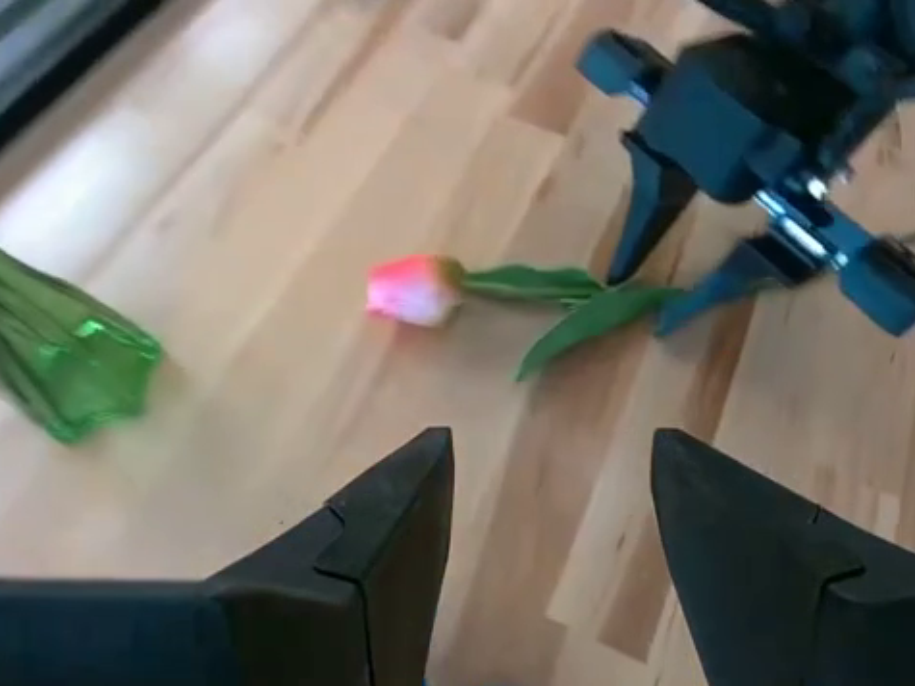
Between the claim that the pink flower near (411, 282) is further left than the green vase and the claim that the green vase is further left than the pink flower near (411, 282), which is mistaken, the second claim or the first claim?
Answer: The first claim
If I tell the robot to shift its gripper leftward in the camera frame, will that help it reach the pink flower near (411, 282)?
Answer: Yes
